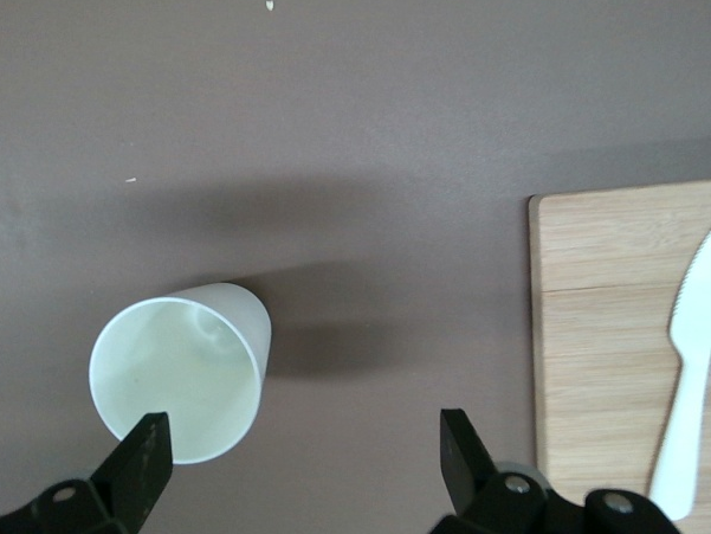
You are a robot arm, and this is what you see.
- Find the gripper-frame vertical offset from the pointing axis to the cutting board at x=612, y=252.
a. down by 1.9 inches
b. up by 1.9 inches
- b. up by 1.9 inches
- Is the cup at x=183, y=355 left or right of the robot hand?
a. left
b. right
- a. left
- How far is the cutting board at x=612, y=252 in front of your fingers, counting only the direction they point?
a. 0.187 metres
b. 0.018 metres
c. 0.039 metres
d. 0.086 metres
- d. 0.086 metres
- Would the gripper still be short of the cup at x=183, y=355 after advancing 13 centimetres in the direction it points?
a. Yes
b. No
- b. No
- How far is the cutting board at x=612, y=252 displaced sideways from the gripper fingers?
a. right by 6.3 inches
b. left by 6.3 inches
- a. right by 6.3 inches
